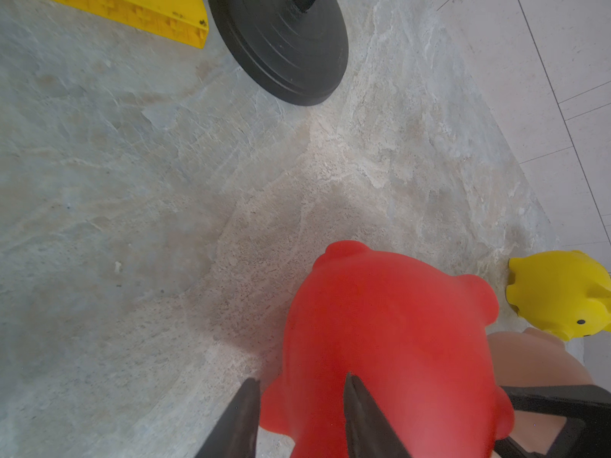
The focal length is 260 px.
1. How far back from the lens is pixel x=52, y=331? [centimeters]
10.1 cm
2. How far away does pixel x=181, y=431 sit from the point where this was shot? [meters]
0.121 m
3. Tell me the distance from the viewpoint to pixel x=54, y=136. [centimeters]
11.2 cm
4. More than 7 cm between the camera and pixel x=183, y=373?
yes
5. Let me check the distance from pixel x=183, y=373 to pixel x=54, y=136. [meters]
0.117 m
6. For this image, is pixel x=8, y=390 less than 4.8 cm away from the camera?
no
